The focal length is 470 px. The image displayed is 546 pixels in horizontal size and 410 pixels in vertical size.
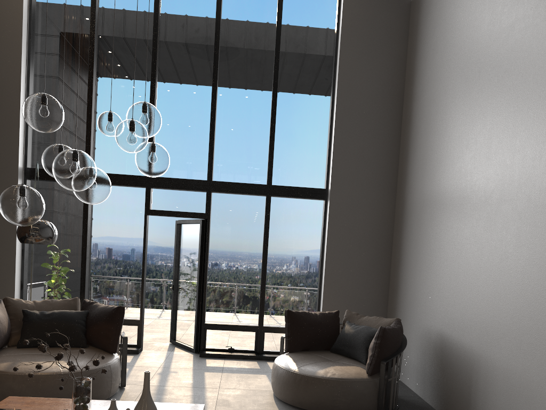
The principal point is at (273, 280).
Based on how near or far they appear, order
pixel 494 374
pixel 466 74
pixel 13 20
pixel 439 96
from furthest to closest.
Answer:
pixel 13 20
pixel 439 96
pixel 466 74
pixel 494 374

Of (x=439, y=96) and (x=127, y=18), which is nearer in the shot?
(x=439, y=96)

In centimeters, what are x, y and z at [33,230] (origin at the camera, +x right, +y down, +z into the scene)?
(-201, -42, 391)

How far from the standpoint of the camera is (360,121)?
657 centimetres

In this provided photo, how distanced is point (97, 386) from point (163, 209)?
312 centimetres

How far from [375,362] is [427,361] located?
96 centimetres

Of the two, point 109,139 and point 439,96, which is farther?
point 109,139

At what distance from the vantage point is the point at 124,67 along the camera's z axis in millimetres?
6594

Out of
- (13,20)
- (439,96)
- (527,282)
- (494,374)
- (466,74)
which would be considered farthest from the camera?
(13,20)

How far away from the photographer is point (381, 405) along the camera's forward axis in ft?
15.0

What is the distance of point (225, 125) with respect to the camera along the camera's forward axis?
6726 mm

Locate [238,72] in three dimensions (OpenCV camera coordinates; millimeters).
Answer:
(-493, -2982, 6693)

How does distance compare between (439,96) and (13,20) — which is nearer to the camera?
(439,96)

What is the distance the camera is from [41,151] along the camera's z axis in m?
6.60

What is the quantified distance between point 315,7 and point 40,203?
5.66 metres

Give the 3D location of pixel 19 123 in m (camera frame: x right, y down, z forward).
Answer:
(-3.42, -2.13, 6.31)

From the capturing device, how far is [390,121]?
21.6 ft

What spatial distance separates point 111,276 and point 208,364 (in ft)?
6.45

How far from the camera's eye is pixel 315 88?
6768 millimetres

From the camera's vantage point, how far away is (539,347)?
10.8 feet

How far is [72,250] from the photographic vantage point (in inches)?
264

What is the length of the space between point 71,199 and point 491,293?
5602mm

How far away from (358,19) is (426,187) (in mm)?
2757
